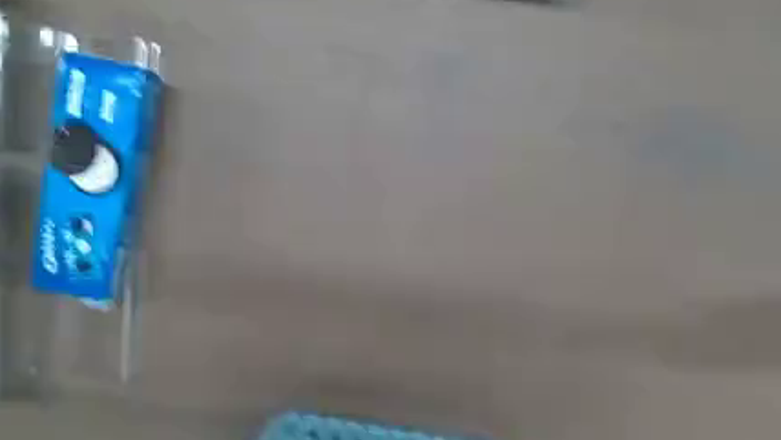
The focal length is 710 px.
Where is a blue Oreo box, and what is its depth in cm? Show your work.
Pixel: (104, 106)
Edge pixels: (71, 294), (113, 61)
Apparent size = √((113 − 71)² + (294 − 61)²) = 237 px
True size ≈ 17.4 cm
Distance = focal length × true size / apparent size = 710 × 17.4 / 237 = 52.1 cm
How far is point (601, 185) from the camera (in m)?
0.602
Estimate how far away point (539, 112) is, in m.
0.590
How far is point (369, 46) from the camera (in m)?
0.579
